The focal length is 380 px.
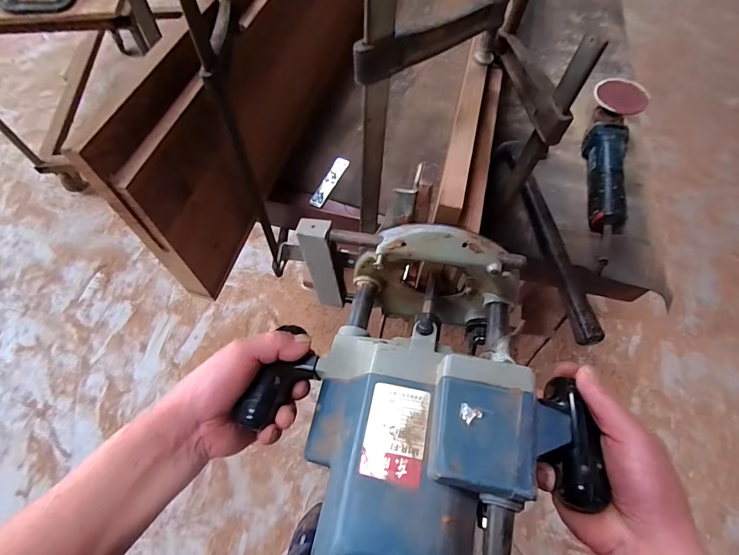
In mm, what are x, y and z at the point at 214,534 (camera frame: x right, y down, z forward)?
(-445, 735, 1079)

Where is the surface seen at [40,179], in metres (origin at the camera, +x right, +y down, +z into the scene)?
(-1.450, -0.431, 1.656)

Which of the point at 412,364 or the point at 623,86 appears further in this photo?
the point at 623,86

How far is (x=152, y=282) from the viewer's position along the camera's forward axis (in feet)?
4.823

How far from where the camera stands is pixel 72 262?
4.884 feet

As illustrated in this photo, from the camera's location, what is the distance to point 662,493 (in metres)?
0.237

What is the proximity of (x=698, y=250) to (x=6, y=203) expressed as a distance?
2961mm

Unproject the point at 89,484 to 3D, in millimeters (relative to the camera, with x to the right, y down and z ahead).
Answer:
(-188, 138, 252)

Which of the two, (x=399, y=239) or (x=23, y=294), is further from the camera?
(x=23, y=294)

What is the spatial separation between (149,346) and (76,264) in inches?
19.30

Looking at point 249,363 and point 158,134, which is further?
point 158,134

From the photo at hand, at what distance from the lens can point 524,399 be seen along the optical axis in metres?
0.237

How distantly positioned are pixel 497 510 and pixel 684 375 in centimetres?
149.1

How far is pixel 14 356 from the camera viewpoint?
50.53 inches

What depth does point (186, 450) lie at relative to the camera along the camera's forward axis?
10.86 inches

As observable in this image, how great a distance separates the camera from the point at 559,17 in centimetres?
100.2

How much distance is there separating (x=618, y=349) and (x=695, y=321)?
32.9 cm

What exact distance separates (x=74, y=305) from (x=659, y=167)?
247.9cm

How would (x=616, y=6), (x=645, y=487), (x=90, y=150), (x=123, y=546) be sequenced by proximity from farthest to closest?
1. (x=616, y=6)
2. (x=90, y=150)
3. (x=123, y=546)
4. (x=645, y=487)

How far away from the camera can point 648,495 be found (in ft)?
0.772

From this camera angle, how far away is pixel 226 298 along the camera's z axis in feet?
4.707

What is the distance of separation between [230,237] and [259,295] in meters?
0.913

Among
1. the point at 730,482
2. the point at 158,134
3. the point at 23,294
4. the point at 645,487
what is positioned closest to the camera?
the point at 645,487
